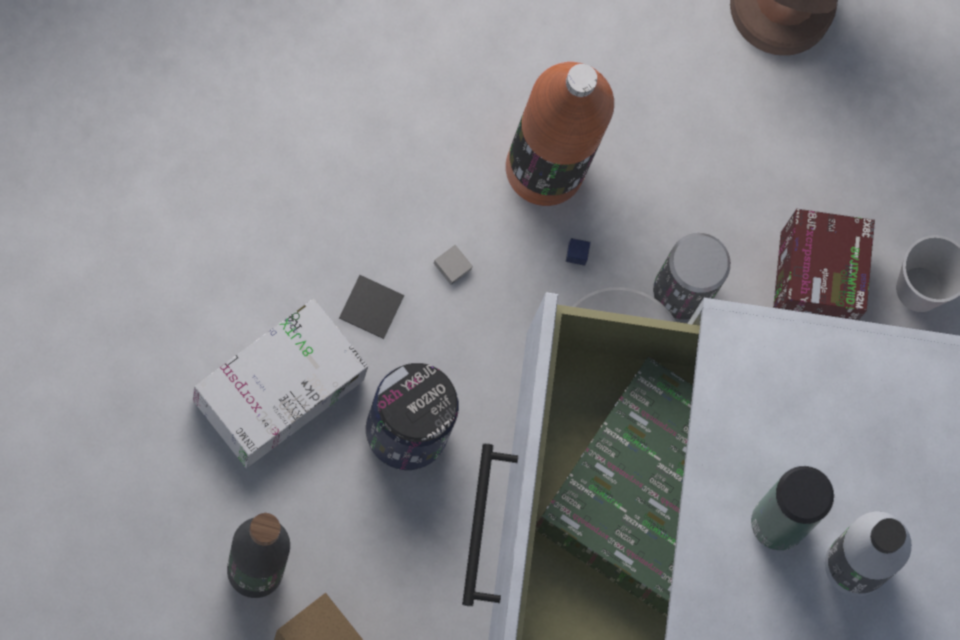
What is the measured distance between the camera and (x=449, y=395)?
145.79 inches

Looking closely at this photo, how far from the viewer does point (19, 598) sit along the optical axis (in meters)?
3.744

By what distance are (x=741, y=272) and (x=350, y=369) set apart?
0.458 m

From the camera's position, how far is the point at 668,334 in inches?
134.60

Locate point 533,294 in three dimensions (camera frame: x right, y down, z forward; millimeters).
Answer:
(58, -28, 3887)

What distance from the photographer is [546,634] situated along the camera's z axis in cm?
344.0

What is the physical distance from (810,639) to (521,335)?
69.1cm

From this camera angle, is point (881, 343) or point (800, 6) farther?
point (800, 6)

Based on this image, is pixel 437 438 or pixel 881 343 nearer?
pixel 881 343

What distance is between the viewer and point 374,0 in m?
3.953

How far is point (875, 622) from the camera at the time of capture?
10.851 feet

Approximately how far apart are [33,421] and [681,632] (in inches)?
33.49

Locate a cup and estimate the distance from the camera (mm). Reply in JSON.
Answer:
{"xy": [929, 273], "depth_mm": 3936}

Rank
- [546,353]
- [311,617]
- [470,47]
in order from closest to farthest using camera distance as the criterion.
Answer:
[546,353] → [311,617] → [470,47]

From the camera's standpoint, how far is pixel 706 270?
378.6cm

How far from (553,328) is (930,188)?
0.760 metres

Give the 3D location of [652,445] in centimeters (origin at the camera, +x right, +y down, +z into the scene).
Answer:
(16.6, 12.1, 343.6)

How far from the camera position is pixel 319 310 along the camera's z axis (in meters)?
3.790
